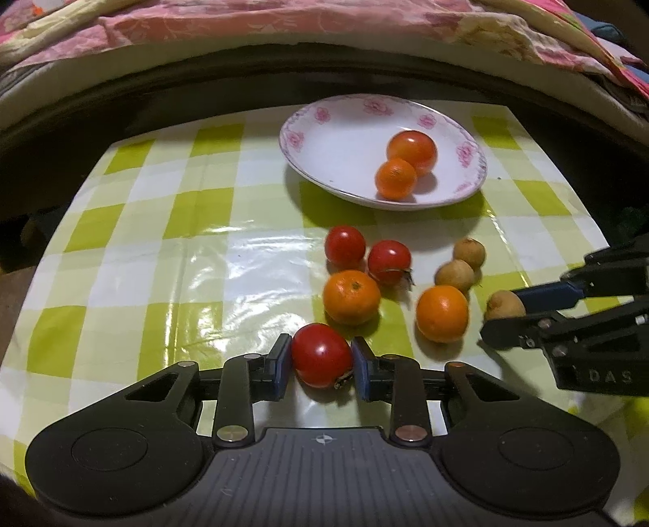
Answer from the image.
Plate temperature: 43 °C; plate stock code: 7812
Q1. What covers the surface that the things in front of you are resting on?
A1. A green and white checked tablecloth

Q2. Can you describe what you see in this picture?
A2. A black gripper is closing on a red tomato on a table, with other small fruits nearby, a plate holding two more behind them, and another black gripper at the right.

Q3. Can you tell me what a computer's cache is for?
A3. A cache keeps recently or often used data close at hand so that it can be fetched more quickly.

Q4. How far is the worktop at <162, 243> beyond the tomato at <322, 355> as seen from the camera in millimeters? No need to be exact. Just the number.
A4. 79

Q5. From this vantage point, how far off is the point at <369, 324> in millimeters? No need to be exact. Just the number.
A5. 182

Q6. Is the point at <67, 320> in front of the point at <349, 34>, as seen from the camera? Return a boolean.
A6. True

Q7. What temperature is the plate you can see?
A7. The plate is at 43 °C.

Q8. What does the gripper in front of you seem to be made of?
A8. Black plastic, with some metal screws

